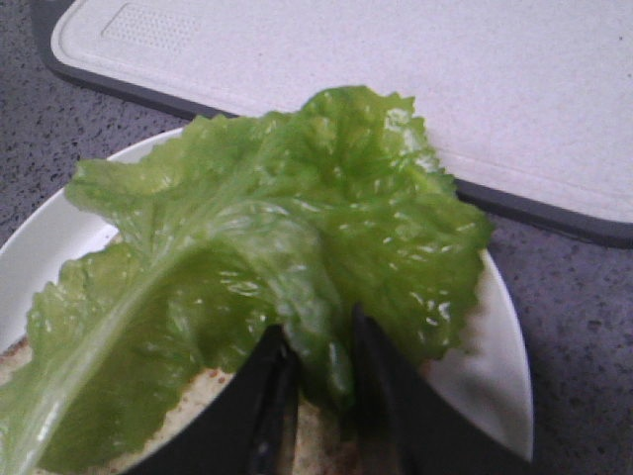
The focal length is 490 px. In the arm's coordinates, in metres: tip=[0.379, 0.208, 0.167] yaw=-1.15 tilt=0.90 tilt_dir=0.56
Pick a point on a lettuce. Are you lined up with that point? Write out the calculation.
Lettuce: at (273, 218)
Going straight down, the gripper lands at: (326, 359)
Offset right in the picture ≈ -0.010 m
Offset up in the picture ≈ 0.032 m
Picture right, in the arm's axes = (cos(yaw), sin(yaw)) = (cos(-1.15), sin(-1.15)) = (0.408, -0.913)
Picture up, in the arm's axes = (-sin(yaw), cos(yaw)) = (0.913, 0.408)
Move = offset right * picture right + offset up * picture up = -0.010 * (0.408, -0.913) + 0.032 * (0.913, 0.408) = (0.025, 0.022) m
New position = tip + move = (0.379, 0.208) + (0.025, 0.022) = (0.404, 0.230) m
Length of the move = sqrt(0.025^2 + 0.022^2) = 0.033 m
Lined up (within 0.02 m)? 0.033 >= 0.02, so no
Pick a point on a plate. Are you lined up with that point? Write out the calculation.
Plate: at (482, 378)
Going straight down, the gripper lands at: (326, 359)
Offset right in the picture ≈ 0.039 m
Offset up in the picture ≈ 0.001 m
Picture right, in the arm's axes = (cos(yaw), sin(yaw)) = (cos(-1.15), sin(-1.15)) = (0.408, -0.913)
Picture up, in the arm's axes = (-sin(yaw), cos(yaw)) = (0.913, 0.408)
Move = offset right * picture right + offset up * picture up = 0.039 * (0.408, -0.913) + 0.001 * (0.913, 0.408) = (0.017, -0.035) m
New position = tip + move = (0.379, 0.208) + (0.017, -0.035) = (0.396, 0.173) m
Length of the move = sqrt(0.017^2 + (-0.035)^2) = 0.039 m
Lined up (within 0.02 m)? 0.039 >= 0.02, so no
